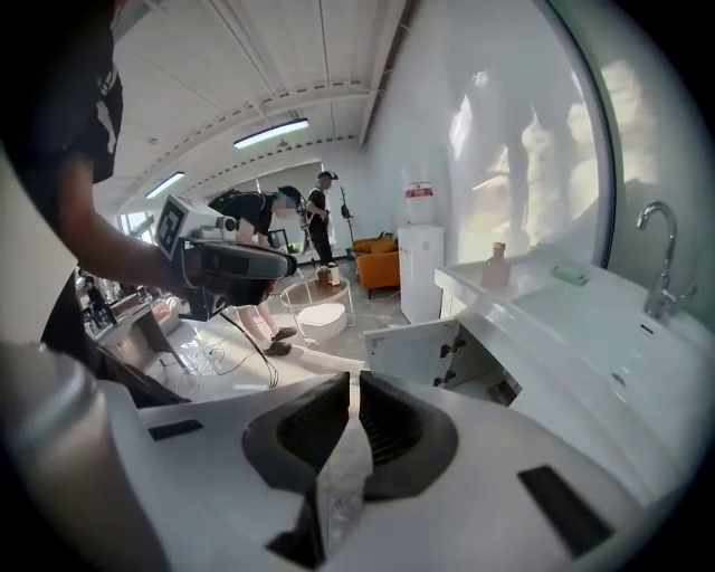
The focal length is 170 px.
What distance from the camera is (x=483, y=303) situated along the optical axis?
29.8 cm

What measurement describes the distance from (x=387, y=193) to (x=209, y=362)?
3.150 meters

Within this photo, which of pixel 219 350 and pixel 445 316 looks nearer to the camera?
pixel 445 316

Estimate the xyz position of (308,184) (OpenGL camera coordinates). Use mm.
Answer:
(-1106, 2340, -3408)

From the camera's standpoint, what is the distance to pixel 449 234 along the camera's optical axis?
1114 millimetres

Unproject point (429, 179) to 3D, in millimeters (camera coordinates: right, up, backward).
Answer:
(510, 771, -1025)

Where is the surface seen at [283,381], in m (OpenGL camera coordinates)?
(-0.529, -0.667, -1.056)

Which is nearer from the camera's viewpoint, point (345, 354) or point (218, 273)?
point (218, 273)

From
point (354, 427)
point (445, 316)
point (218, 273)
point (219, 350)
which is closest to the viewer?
point (218, 273)

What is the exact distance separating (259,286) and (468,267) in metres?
0.530

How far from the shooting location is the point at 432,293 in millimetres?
1314

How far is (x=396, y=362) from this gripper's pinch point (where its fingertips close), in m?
0.422

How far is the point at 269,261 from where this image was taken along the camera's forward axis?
16.6 centimetres

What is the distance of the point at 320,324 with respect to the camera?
4.396 ft

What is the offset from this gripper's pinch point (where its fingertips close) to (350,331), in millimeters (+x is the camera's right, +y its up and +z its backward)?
(-60, -340, -1391)

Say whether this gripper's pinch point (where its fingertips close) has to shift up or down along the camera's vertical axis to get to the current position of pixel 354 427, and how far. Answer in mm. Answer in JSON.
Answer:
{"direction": "down", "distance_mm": 680}

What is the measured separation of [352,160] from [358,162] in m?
0.132

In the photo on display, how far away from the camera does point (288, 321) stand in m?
1.819

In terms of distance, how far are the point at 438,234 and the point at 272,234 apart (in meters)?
3.072

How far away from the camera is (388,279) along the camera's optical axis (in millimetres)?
1918

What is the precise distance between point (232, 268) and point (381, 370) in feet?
1.506

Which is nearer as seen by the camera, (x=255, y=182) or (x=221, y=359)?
(x=221, y=359)

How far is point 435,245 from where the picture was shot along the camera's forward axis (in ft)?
3.830

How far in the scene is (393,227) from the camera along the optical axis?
247.0 centimetres

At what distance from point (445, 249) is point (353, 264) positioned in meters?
2.212

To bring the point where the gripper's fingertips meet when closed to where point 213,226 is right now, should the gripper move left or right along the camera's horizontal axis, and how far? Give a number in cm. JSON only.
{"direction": "left", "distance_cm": 18.2}

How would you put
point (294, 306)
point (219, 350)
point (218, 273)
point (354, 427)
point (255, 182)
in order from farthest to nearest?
1. point (255, 182)
2. point (219, 350)
3. point (294, 306)
4. point (354, 427)
5. point (218, 273)
